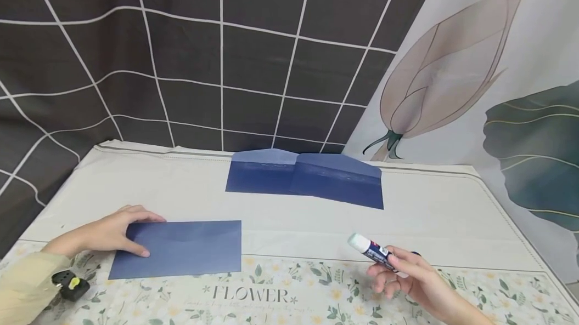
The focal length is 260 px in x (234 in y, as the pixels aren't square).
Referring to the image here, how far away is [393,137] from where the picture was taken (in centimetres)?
65.4

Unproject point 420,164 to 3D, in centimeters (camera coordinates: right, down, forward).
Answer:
(34.9, 0.8, 70.6)

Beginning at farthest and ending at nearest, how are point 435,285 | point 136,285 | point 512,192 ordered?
point 512,192
point 136,285
point 435,285

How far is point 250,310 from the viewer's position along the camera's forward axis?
1.307ft

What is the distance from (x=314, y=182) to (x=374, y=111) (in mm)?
224

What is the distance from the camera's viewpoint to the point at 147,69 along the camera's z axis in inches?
18.77

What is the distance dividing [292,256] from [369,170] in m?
0.316

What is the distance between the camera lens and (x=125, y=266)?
16.53 inches

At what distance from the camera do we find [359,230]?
1.741 feet

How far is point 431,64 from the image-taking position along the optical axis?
506 mm

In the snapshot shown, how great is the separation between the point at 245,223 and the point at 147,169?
280 millimetres

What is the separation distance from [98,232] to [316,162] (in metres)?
0.471

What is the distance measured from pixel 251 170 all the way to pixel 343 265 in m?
0.310

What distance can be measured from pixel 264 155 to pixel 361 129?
0.246 metres

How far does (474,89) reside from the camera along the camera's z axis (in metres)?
0.537

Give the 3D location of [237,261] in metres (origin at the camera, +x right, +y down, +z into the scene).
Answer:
(-0.094, 0.199, 0.454)

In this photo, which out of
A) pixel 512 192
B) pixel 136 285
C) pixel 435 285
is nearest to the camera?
pixel 435 285

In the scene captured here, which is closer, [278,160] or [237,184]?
[237,184]

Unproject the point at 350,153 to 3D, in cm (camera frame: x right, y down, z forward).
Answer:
(15.8, -2.7, 67.6)

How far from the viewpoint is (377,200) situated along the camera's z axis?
59.7 cm

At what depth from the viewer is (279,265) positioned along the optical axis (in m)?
0.459

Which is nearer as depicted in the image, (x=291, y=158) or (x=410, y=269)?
(x=410, y=269)
